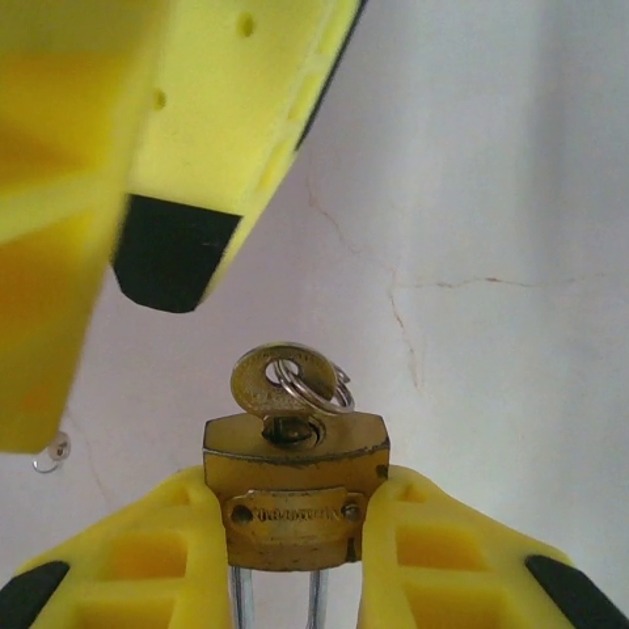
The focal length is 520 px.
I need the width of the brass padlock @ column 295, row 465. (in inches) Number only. 1.2
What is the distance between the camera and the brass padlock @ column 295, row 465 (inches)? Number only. 3.1
